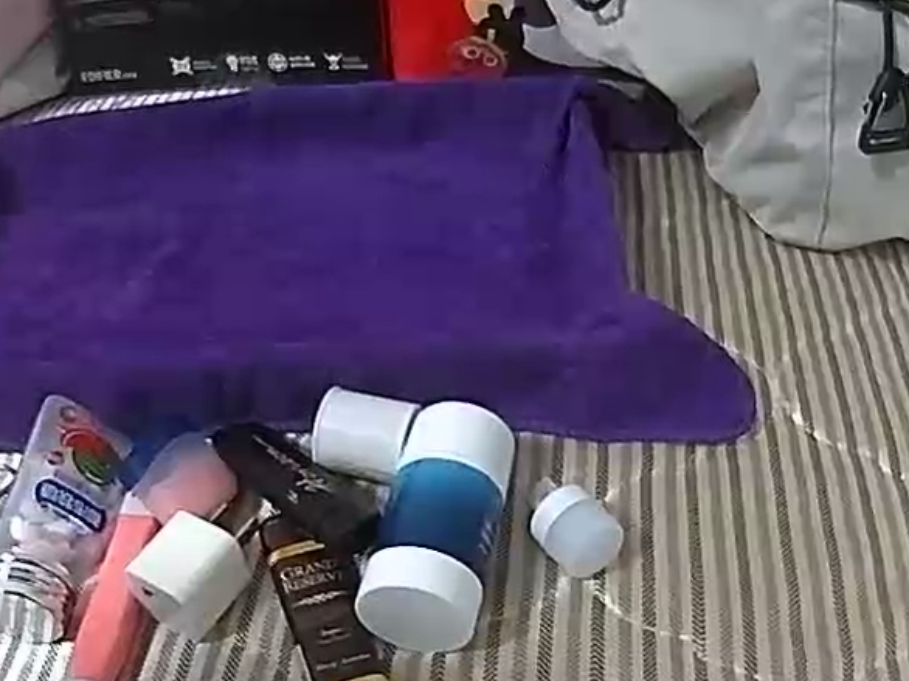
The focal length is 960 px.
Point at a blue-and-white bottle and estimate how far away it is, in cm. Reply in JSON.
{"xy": [441, 526], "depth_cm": 28.1}
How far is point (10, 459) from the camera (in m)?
0.35
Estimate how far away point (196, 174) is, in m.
0.47
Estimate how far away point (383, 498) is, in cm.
32.5
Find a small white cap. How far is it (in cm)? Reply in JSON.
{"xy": [573, 526], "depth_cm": 29.7}
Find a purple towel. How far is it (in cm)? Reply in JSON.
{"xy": [267, 255], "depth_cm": 41.8}
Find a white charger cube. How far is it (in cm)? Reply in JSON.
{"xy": [185, 576], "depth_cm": 28.0}
